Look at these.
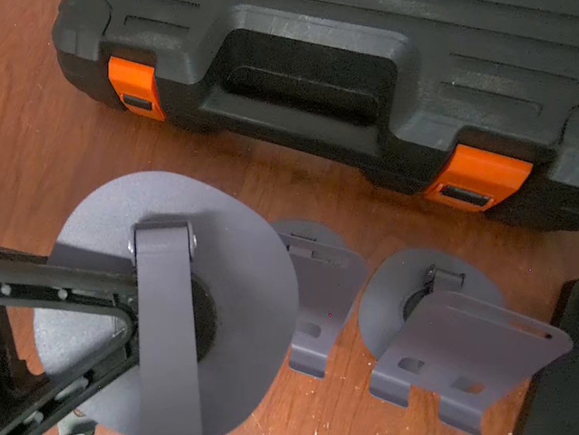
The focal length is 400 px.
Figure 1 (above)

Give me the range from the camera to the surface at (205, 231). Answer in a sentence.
Along the camera's viewing axis, the surface at (205, 231) is 4.9 in out.

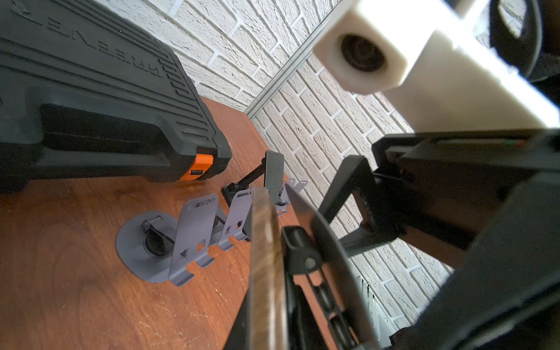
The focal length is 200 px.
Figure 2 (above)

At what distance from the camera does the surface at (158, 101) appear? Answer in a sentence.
From where the picture was taken, the surface at (158, 101) is about 10.6 in away.

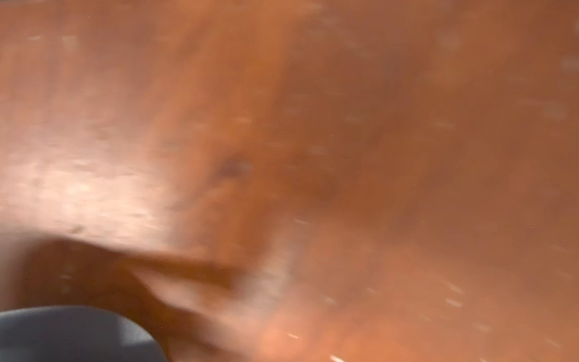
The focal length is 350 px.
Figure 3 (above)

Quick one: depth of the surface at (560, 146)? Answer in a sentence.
From where the picture was taken, the surface at (560, 146) is about 4.5 in away.

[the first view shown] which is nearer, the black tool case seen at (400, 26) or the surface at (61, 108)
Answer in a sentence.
In the depth comparison of the black tool case seen at (400, 26) and the surface at (61, 108), the closer one is the black tool case seen at (400, 26).

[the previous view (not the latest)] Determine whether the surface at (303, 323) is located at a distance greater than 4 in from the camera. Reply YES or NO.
NO.

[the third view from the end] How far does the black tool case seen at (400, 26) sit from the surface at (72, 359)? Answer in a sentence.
The surface at (72, 359) and the black tool case seen at (400, 26) are 9.7 in apart.

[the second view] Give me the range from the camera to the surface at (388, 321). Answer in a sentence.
The surface at (388, 321) lies at roughly 25.9 in from the camera.

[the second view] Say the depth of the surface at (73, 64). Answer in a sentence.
The camera sees the surface at (73, 64) at a depth of 7.9 in.

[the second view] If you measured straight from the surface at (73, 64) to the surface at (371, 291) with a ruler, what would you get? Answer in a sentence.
Going straight from the surface at (73, 64) to the surface at (371, 291) covers 33.7 in.

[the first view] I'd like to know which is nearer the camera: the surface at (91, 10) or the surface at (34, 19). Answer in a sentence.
Of the surface at (34, 19) and the surface at (91, 10), the one nearer the lens is the surface at (91, 10).

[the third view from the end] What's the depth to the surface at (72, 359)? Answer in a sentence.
The image puts the surface at (72, 359) at a depth of 4.6 in.

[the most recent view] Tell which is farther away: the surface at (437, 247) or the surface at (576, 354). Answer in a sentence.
Comparing the surface at (576, 354) and the surface at (437, 247), the more distant object is the surface at (576, 354).

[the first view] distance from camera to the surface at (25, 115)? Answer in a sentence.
The surface at (25, 115) has a depth from the camera of 12.8 in.

